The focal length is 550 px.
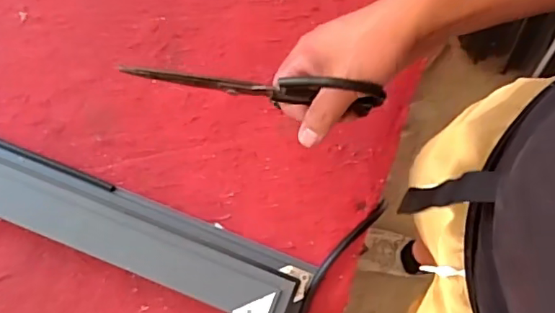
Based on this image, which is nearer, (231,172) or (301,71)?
(301,71)

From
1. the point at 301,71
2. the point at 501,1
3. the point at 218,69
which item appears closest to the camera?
the point at 501,1

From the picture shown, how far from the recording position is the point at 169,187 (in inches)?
23.70

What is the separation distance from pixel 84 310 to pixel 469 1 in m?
0.47

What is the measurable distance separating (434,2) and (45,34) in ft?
1.50

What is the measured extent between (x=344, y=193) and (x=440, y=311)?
0.588 ft

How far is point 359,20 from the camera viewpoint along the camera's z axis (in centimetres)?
45.3

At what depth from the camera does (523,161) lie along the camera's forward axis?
0.34 meters

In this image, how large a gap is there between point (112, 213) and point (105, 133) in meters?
0.12

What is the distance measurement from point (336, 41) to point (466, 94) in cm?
109.1

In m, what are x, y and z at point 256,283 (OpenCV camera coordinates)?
(-0.020, 0.121, 0.523)

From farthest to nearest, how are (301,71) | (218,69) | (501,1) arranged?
(218,69)
(301,71)
(501,1)

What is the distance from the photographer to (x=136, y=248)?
1.731 feet

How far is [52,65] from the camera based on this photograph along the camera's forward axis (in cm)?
64.1

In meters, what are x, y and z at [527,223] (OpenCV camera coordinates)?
(0.145, 0.039, 0.318)

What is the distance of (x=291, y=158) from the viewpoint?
1.992 feet

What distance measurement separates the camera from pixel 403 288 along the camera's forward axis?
1368 mm

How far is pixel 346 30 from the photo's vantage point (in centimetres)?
45.8

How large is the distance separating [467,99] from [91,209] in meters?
1.17

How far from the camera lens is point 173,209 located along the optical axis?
597 mm

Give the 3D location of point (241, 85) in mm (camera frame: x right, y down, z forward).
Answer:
(-31, -61, 471)

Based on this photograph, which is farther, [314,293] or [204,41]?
[204,41]

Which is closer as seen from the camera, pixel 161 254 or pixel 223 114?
pixel 161 254
